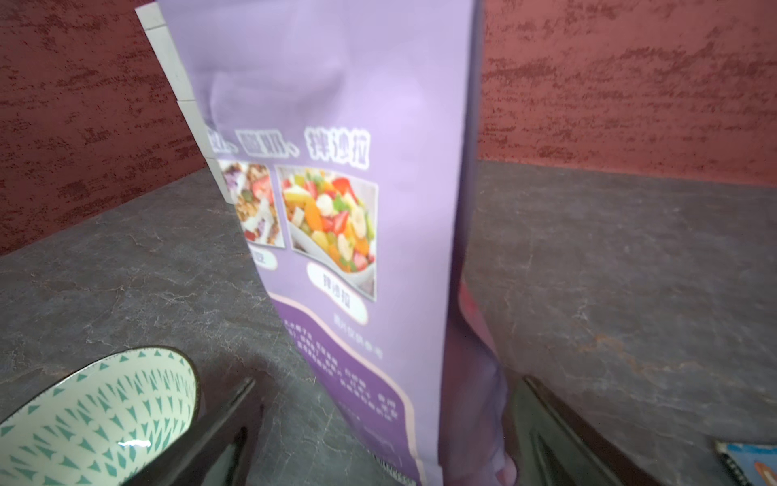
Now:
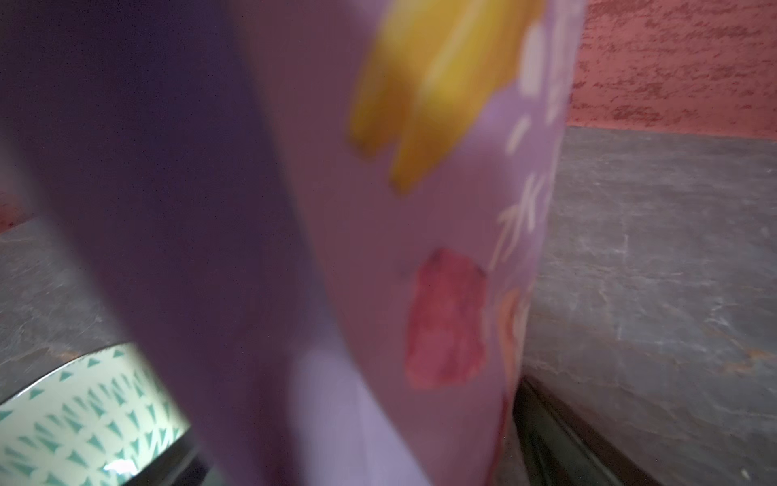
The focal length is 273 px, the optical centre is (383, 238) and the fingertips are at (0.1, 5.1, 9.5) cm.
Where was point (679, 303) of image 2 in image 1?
[557, 304]
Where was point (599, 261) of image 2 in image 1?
[509, 275]
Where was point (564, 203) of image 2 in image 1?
[490, 229]
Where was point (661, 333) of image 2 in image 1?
[541, 327]
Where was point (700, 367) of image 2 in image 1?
[562, 349]
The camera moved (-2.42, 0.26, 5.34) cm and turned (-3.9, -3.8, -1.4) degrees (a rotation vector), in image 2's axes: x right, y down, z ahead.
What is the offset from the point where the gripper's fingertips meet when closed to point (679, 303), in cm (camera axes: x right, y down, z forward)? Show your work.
Match in image 1: (557, 304)
Lens distortion: small
Corrected for the turn = (557, 304) rotated by (3.9, 3.8, 1.4) degrees = (579, 292)
Disparity in x = 579 − 679 = -100 px
Pixels from centre = 579 − 383 = 196 px
Depth = (focal length × move right − pixels from centre × move ahead) ÷ disparity = (273 × (-2.42) − 196 × 5.34) ÷ (-100) = (-660.66 − 1046.64) ÷ (-100) = -1707.3 ÷ (-100) = 17.1 cm
Right of the camera ≈ 18.6 cm
Down from the camera ≈ 3.8 cm
Offset = (right, down, depth) − fingertips = (18.6, 3.8, 17.1) − (0.1, 5.1, 9.5) = (18.5, -1.3, 7.6) cm
Between the fingers? no
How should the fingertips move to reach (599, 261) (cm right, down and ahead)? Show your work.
Match in image 1: (509, 275)
Lens distortion: small
Corrected for the turn = (509, 275) rotated by (3.9, 3.8, 1.4) degrees = (530, 261)
Disparity in x = 530 − 599 = -69 px
Pixels from centre = 530 − 383 = 147 px
Depth = (focal length × move right − pixels from centre × move ahead) ÷ disparity = (273 × (-2.42) − 147 × 5.34) ÷ (-69) = (-660.66 − 784.98) ÷ (-69) = -1445.64 ÷ (-69) = 21.0 cm
Right of the camera = (x − centre x) × depth ÷ focal length = (599 − 383) × 21.0 ÷ 273 = 16.6 cm
Down from the camera = (y − centre y) × depth ÷ focal length = (261 − 238) × 21.0 ÷ 273 = 1.8 cm
Offset = (right, down, depth) − fingertips = (16.6, 1.8, 21.0) − (0.1, 5.1, 9.5) = (16.5, -3.3, 11.5) cm
Between the fingers? no
